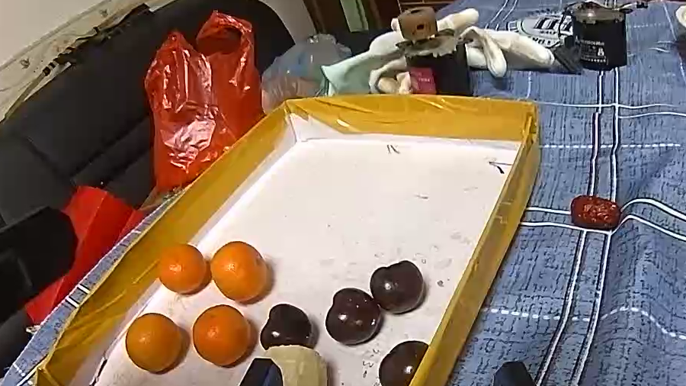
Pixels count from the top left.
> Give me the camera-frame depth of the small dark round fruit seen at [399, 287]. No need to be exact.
243 mm
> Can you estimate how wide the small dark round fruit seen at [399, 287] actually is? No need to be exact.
27 mm
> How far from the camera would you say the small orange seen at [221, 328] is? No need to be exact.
243 mm
